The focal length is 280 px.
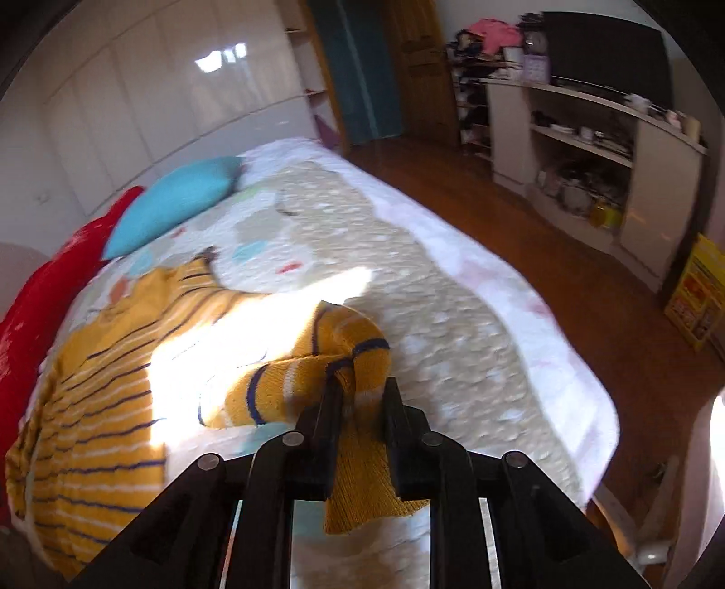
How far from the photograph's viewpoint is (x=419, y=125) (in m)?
2.31

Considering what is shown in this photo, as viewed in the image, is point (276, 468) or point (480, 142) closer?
point (276, 468)

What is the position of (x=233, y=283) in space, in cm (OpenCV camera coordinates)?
(-13.4, -3.0, 27.8)

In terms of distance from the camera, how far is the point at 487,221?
46.66 inches

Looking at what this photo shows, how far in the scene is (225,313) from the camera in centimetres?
24.3

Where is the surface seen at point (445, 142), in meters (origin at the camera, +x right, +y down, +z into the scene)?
(0.784, -1.521, 2.087)

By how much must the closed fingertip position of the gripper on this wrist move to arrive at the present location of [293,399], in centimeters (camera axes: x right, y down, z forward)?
(-3.3, 0.8, 0.3)

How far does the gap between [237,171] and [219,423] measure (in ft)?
1.68

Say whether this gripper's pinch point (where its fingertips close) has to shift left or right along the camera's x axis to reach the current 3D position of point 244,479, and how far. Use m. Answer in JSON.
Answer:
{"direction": "left", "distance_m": 0.032}

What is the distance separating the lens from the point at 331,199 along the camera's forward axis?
0.35 meters

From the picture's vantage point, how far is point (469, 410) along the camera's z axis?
0.502ft

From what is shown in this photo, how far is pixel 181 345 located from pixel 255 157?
1.603 ft

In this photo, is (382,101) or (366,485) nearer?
(366,485)

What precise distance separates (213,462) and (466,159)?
2.16 m

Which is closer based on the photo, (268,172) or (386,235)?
(386,235)

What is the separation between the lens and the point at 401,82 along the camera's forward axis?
7.062ft

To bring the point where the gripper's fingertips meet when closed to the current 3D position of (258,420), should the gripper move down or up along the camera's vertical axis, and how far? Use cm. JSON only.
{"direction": "down", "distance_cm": 2.7}

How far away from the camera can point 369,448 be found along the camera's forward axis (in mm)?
105

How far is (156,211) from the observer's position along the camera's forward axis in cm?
39.7

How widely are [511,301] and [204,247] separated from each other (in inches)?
14.98

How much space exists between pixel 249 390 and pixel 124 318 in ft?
0.88

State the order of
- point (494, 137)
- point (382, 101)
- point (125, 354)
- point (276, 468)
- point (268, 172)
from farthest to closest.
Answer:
point (382, 101) → point (494, 137) → point (268, 172) → point (125, 354) → point (276, 468)

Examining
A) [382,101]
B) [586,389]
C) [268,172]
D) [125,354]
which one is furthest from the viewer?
[382,101]

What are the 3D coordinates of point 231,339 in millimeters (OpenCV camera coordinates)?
(-109, 24, 223)

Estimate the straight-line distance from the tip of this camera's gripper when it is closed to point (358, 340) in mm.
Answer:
23

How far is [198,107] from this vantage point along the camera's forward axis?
1347 mm

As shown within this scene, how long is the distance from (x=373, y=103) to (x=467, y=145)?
1.39 meters
